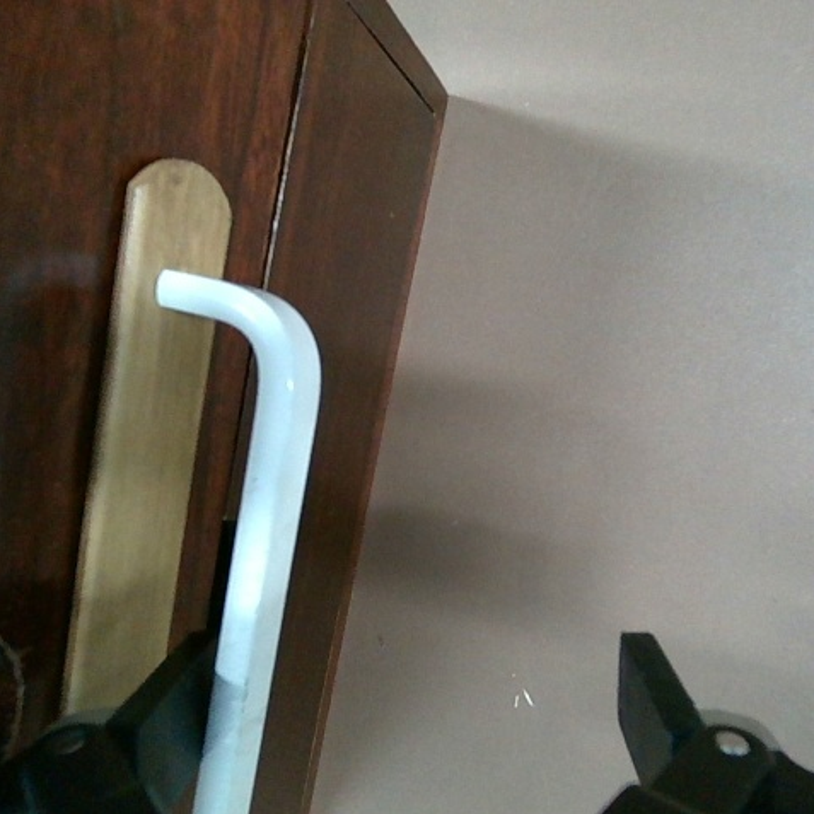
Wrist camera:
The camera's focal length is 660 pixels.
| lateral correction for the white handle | left |
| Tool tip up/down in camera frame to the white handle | up |
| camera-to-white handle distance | 0.125 m |
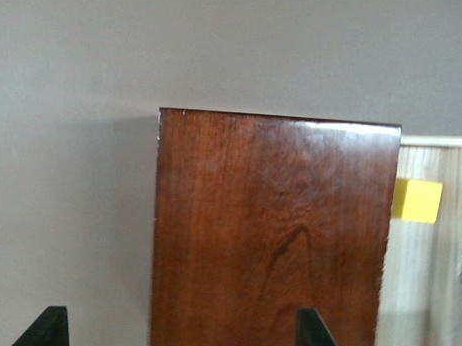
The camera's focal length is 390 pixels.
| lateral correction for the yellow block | right |
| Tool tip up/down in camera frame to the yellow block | up |
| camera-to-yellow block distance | 0.464 m |
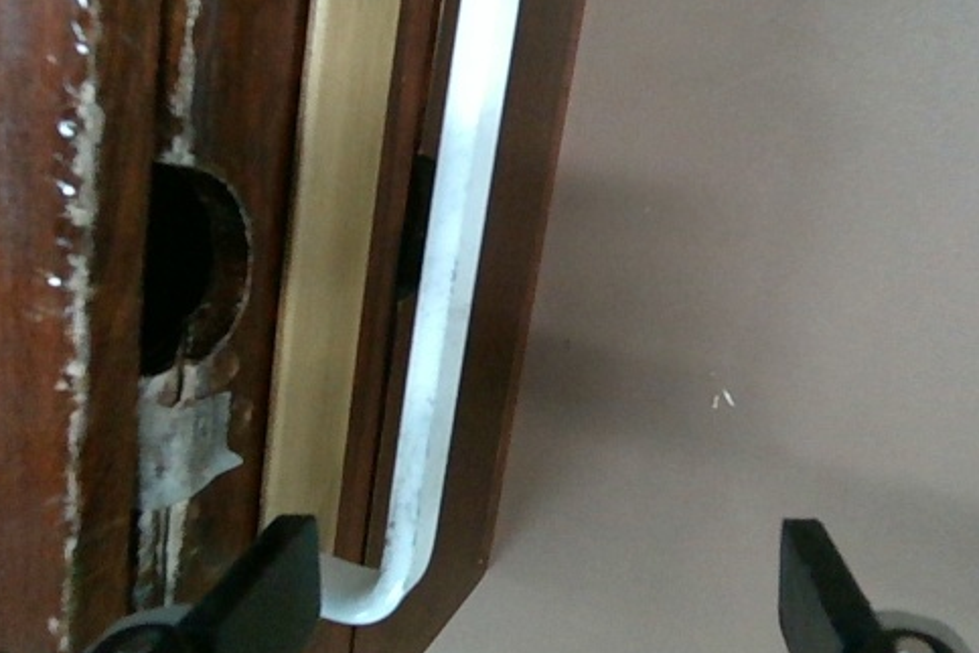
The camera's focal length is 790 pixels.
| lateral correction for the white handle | left |
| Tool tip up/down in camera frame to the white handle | down |
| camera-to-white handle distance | 0.180 m |
